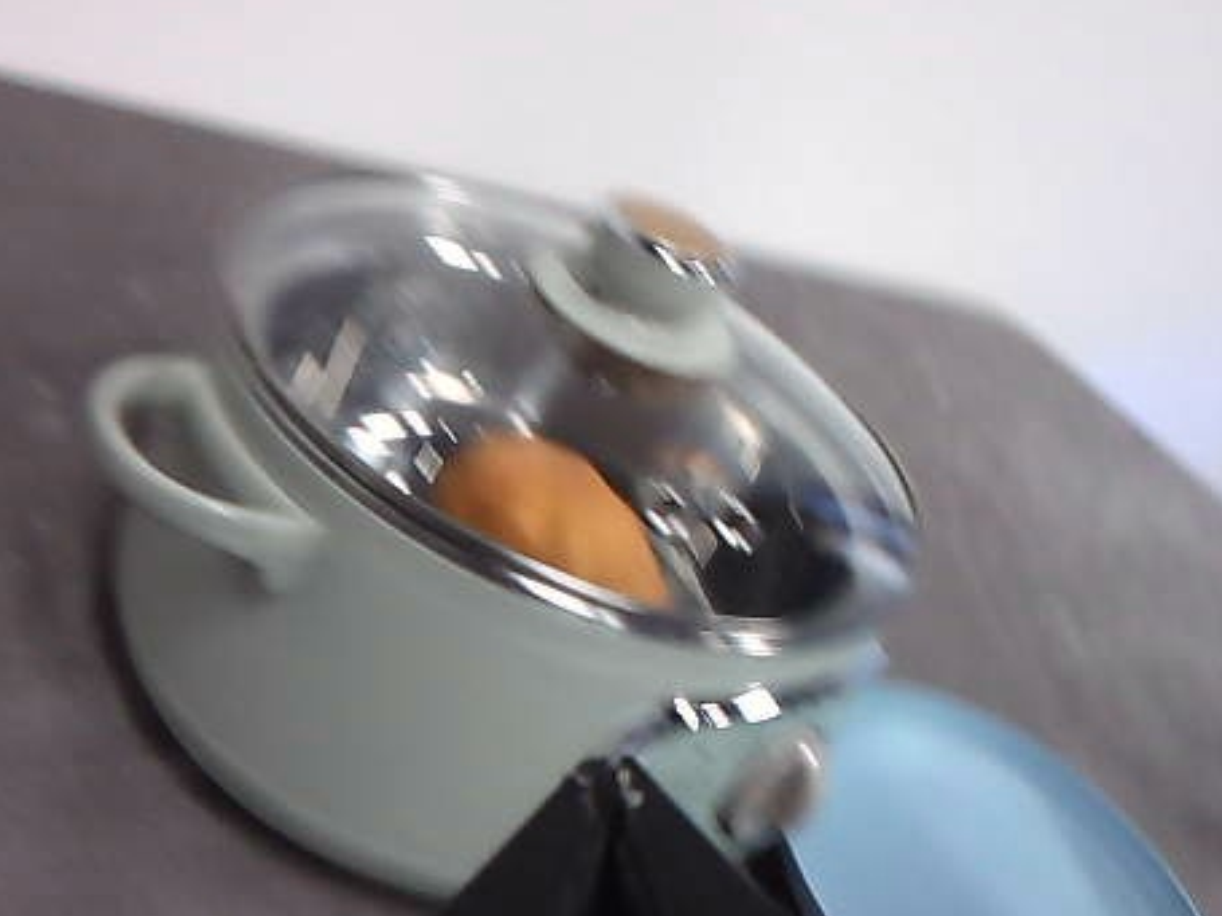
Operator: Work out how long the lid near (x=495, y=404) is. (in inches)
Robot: 9 inches.
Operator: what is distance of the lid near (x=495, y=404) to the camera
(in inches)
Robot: 17 inches.
